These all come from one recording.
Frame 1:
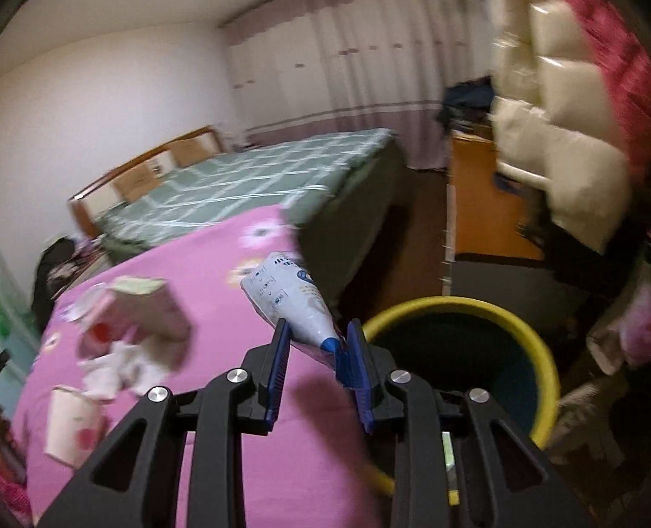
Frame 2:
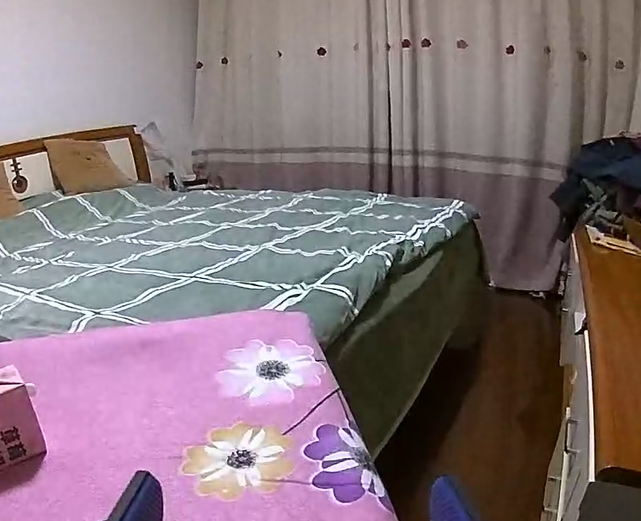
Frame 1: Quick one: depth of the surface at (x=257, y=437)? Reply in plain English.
The surface at (x=257, y=437) appears at a camera distance of 161 mm.
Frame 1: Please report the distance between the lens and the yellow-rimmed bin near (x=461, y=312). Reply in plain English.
The yellow-rimmed bin near (x=461, y=312) is at a depth of 283 mm.
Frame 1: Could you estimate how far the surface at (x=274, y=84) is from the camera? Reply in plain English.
From where the picture was taken, the surface at (x=274, y=84) is about 2650 mm away.
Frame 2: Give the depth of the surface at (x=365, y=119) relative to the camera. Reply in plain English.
Relative to the camera, the surface at (x=365, y=119) sits at a depth of 2972 mm.
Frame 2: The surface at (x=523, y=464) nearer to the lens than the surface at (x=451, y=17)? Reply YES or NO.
YES.
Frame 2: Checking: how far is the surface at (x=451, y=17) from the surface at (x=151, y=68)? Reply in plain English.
The estimated distance from the surface at (x=151, y=68) to the surface at (x=451, y=17) is 1961 mm.
